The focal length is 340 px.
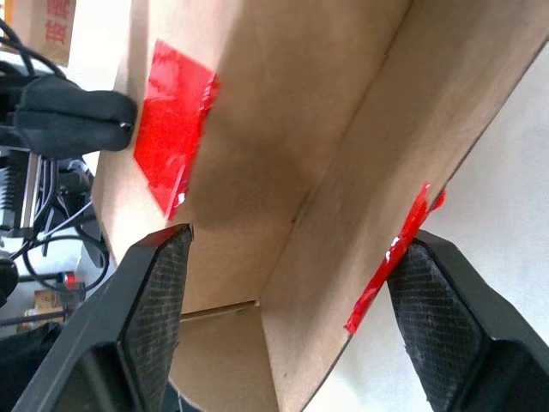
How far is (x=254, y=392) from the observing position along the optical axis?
0.119 meters

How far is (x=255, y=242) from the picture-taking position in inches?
4.85

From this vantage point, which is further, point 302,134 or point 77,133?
point 77,133

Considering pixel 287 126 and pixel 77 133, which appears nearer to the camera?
pixel 287 126

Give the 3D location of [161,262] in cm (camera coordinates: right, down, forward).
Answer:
(-2.3, 1.3, 7.3)

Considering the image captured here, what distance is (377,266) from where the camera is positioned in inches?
3.32

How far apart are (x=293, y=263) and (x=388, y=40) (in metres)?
0.080

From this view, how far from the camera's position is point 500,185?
0.308 ft

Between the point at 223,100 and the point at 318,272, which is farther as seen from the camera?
the point at 318,272

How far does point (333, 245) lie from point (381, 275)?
0.076 ft

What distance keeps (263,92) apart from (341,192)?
1.55 inches

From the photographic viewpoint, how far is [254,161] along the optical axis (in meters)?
0.099

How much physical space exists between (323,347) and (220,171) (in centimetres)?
5.9

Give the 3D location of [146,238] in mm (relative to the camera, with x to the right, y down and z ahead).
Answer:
(-29, 9, 83)

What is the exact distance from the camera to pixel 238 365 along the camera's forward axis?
0.126 metres

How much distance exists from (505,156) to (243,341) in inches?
4.35

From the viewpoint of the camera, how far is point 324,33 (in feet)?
0.283

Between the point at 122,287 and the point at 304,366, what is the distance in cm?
6.9

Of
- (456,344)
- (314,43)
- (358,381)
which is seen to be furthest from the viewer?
(358,381)

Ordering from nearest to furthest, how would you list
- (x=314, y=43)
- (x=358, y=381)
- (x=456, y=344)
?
(x=456, y=344) < (x=314, y=43) < (x=358, y=381)

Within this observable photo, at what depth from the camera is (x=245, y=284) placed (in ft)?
0.448

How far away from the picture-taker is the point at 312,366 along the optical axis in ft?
0.332

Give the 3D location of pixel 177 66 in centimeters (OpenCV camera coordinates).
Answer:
(-2.4, -3.7, 9.1)
